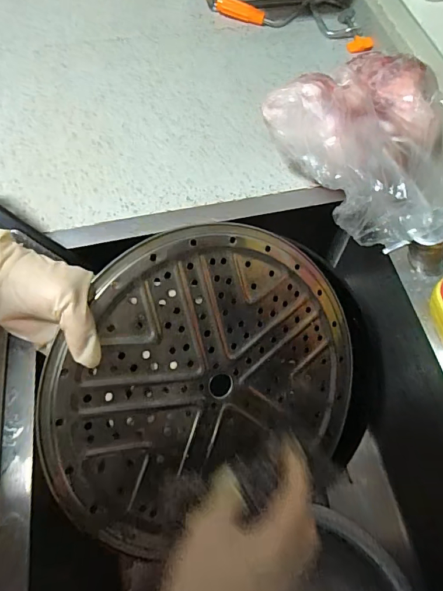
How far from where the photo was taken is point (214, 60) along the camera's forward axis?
540 millimetres

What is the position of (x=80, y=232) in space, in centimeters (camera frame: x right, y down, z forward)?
(-14.5, -7.0, 43.3)

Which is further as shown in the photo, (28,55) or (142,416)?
(28,55)

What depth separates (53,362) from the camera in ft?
1.088

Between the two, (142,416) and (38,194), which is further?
(38,194)

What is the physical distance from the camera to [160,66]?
0.532 metres

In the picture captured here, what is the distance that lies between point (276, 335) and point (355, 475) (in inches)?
9.32

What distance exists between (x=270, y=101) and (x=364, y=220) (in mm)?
178

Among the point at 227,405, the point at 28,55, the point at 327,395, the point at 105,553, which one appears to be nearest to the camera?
the point at 105,553

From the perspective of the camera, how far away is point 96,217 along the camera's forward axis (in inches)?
17.37

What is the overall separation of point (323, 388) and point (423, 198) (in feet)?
0.684

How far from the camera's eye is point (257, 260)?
0.377 metres

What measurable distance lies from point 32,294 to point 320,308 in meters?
0.254

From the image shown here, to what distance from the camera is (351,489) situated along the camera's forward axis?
1.663 ft

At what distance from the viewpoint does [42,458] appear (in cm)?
33.5

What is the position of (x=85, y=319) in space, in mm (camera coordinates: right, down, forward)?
(-98, 13, 314)

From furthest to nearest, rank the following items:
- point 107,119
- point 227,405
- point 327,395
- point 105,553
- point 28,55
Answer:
point 28,55
point 107,119
point 327,395
point 227,405
point 105,553

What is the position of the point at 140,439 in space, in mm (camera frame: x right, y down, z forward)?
(-62, 109, 359)

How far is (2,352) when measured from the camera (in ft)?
1.277

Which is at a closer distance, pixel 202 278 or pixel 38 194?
pixel 202 278

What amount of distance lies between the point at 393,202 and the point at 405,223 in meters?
0.022

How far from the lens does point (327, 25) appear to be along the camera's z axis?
0.568 m

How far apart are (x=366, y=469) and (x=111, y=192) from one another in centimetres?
43.9
